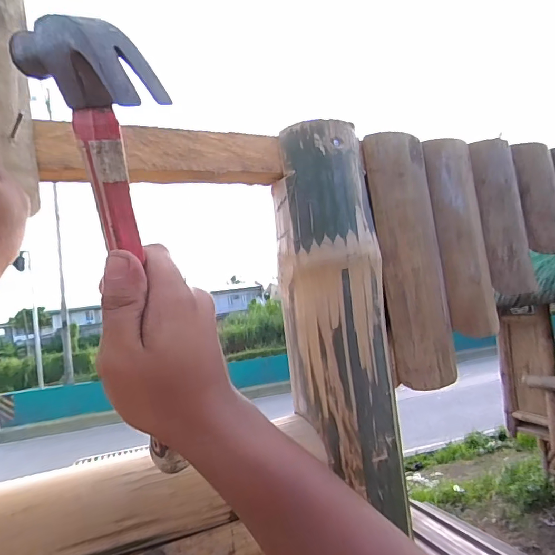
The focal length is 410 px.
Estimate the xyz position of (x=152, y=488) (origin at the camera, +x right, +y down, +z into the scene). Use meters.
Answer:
(-0.093, 0.160, 0.314)

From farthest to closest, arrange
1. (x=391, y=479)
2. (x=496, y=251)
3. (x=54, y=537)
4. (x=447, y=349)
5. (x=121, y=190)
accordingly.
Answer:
1. (x=496, y=251)
2. (x=447, y=349)
3. (x=391, y=479)
4. (x=54, y=537)
5. (x=121, y=190)

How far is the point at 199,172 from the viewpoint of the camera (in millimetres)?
381

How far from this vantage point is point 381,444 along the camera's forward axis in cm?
36.3

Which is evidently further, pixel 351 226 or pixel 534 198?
pixel 534 198

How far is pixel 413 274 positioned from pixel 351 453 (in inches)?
7.46

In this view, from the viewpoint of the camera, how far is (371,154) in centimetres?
43.2

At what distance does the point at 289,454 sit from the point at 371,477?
0.155 meters

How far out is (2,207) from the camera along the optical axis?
27.5 centimetres

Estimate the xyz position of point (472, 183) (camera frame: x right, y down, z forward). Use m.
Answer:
(0.234, -0.112, 0.470)

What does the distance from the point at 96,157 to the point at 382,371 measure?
0.957 ft

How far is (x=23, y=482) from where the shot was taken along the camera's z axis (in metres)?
0.318

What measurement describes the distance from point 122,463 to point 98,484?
23 mm

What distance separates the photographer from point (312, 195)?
385mm

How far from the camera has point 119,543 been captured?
0.996ft

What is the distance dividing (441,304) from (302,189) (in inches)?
7.78

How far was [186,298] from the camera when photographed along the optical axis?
9.55 inches

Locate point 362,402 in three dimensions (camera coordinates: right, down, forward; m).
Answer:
(0.078, 0.114, 0.362)

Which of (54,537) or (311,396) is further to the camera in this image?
(311,396)

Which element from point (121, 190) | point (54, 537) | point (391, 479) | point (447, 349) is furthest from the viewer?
point (447, 349)

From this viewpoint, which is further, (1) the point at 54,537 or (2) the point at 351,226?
(2) the point at 351,226

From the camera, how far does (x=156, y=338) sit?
22.4 centimetres

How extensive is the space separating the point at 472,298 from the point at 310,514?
0.323 meters
